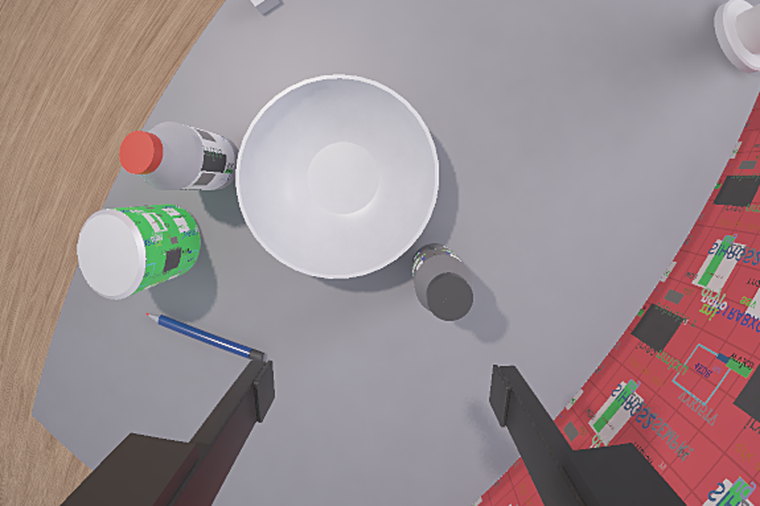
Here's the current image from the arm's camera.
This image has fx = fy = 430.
If I'm looking through this camera, how far away is the bowl at column 337, row 176?
Approximately 38.7 cm.
Quick one: gripper-relative move to the bottle at column 180, row 157, all three components?
Should be 14.7 cm to the left, 8.5 cm up and 17.0 cm forward.
What advance is still needed to bring the fingertips level with the bottle at column 444, row 287?
Still 14.7 cm.
